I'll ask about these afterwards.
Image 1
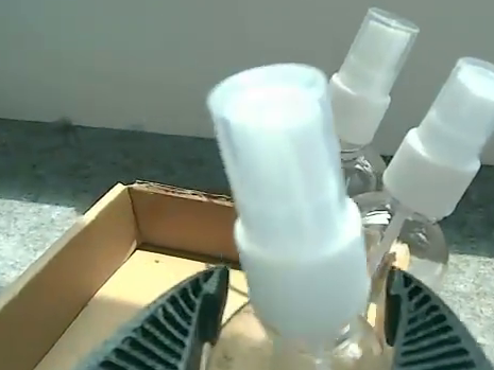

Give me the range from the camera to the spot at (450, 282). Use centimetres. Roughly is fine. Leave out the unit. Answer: 25
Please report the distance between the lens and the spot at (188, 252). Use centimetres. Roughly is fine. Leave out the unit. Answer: 27
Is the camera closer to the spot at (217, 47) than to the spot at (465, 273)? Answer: no
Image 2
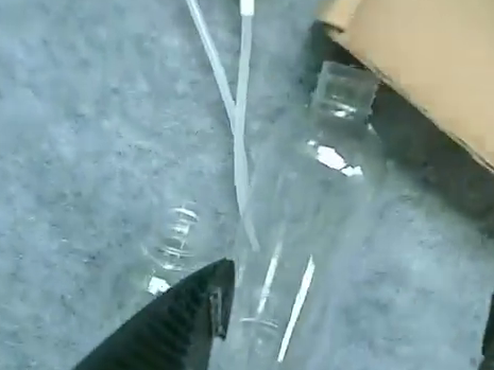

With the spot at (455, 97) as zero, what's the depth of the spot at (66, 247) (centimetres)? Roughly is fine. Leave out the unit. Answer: 3
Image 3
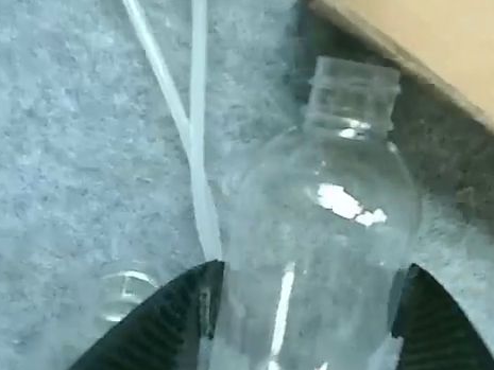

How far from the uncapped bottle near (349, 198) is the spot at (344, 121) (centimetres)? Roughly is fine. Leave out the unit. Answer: 2
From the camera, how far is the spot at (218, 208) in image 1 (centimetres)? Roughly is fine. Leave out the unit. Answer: 25
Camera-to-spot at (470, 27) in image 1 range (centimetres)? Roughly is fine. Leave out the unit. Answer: 30
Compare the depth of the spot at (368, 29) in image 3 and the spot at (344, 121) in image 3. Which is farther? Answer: spot at (344, 121) in image 3
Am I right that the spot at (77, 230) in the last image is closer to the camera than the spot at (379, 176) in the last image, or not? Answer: no
